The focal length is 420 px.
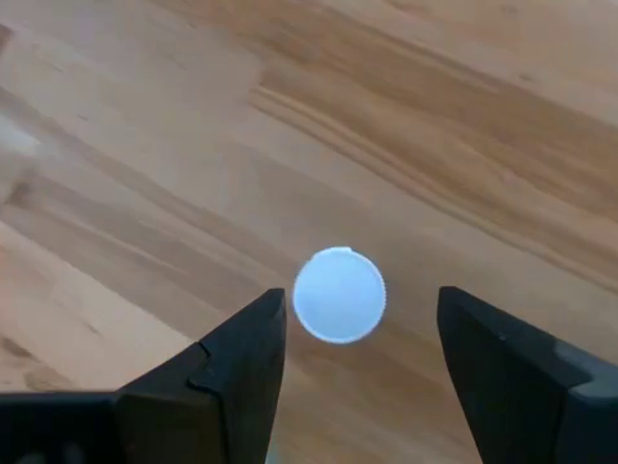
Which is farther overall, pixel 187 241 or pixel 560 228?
pixel 187 241

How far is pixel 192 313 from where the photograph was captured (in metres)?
0.192

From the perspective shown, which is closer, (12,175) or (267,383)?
(267,383)

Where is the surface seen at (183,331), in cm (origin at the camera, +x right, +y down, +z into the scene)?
(-5.7, 4.5, 19.2)

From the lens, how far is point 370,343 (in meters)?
0.177

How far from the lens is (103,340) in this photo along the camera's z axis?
0.197 meters

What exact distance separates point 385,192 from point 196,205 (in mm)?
88

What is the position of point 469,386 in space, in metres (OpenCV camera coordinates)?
(0.034, 0.033, 0.087)

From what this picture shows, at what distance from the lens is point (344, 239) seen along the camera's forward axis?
18.5 cm

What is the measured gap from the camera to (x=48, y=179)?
0.701 feet

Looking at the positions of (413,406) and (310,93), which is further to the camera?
(310,93)

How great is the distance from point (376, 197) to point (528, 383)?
0.127m

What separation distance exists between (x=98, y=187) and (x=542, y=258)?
8.17 inches

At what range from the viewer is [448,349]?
3.84 inches

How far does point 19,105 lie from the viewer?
22.2 centimetres

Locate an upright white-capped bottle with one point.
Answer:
(340, 295)

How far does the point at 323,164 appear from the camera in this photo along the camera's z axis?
0.191 metres

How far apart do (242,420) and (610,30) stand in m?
0.218
